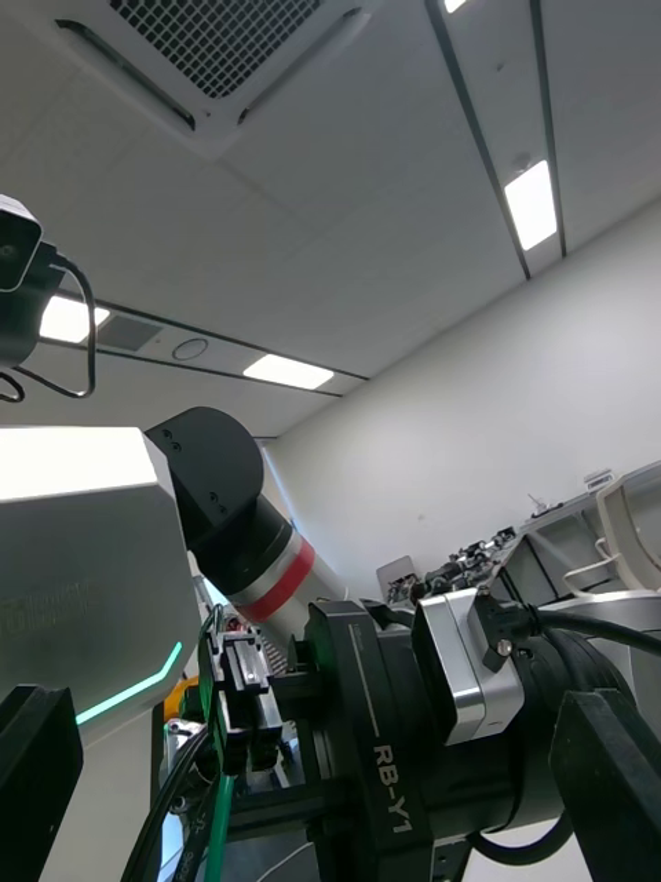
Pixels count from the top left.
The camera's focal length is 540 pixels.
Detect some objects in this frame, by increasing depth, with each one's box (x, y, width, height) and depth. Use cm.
1. white ceiling air conditioner: [0, 0, 381, 158]; 171.8 cm
2. rectangular ceiling light: [445, 0, 22, 14]; 200.9 cm
3. white office chair: [563, 478, 98, 119]; 241.9 cm
4. rectangular ceiling light: [40, 296, 70, 47]; 268.4 cm
5. rectangular ceiling light: [504, 160, 54, 91]; 364.4 cm
6. rectangular ceiling light: [244, 354, 89, 36]; 434.5 cm

